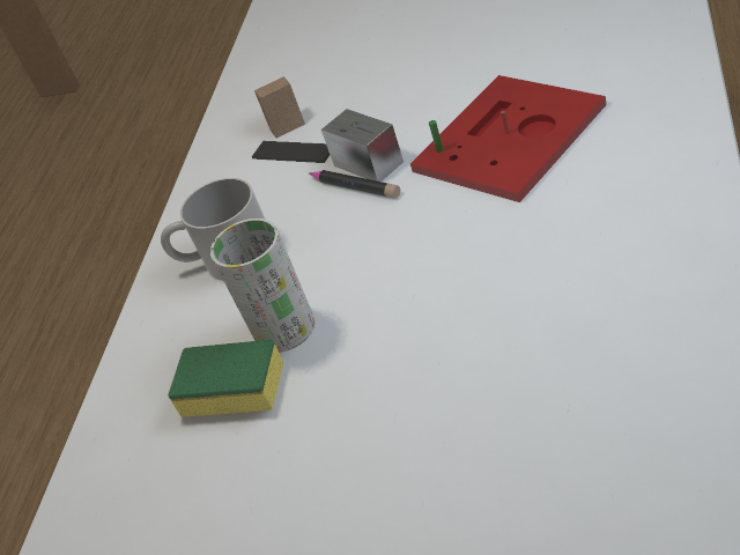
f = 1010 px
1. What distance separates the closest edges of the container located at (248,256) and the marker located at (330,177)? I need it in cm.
Approx. 17 centimetres.
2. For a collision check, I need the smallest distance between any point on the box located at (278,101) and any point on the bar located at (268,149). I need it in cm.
Approx. 1 centimetre.
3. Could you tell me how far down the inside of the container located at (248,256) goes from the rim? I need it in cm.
Approx. 12 centimetres.
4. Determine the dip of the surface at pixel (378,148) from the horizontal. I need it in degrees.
Approx. 90°.
